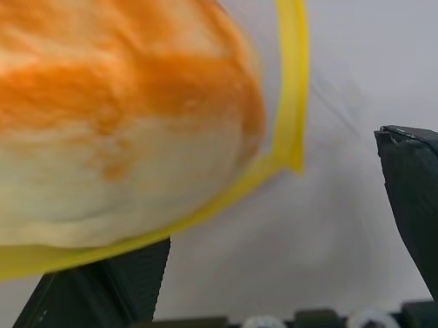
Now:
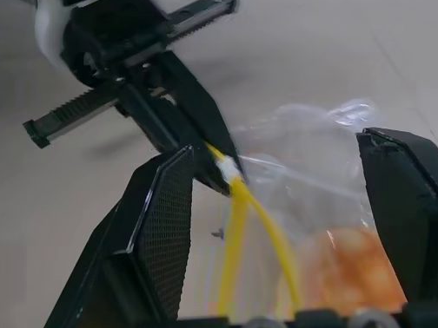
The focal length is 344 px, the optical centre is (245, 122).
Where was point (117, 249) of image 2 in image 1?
on the gripper
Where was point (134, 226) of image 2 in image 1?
on the gripper
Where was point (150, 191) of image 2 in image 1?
on the gripper
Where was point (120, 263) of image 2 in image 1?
on the gripper
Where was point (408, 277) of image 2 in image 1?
on the gripper
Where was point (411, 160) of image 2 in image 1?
on the gripper
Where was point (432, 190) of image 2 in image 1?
on the gripper
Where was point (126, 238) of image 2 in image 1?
on the gripper
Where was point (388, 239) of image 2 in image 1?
on the gripper
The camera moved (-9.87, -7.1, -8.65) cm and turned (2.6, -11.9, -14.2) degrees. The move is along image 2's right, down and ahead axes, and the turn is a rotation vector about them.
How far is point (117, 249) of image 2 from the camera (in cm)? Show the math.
Match in image 1: it moves with the camera, so can't triangulate
Depth by eye ~ 6.0 cm
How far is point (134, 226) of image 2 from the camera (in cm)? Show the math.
Match in image 1: it moves with the camera, so can't triangulate
Depth by eye ~ 6.4 cm
